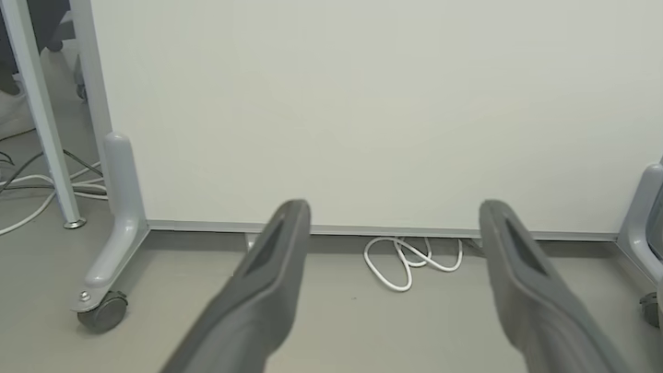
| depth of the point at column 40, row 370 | 0.681 meters |
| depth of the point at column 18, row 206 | 1.040 meters |
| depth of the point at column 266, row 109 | 0.744 meters |
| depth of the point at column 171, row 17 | 0.684 meters |
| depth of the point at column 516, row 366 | 0.659 meters |
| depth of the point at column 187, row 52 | 0.708 meters |
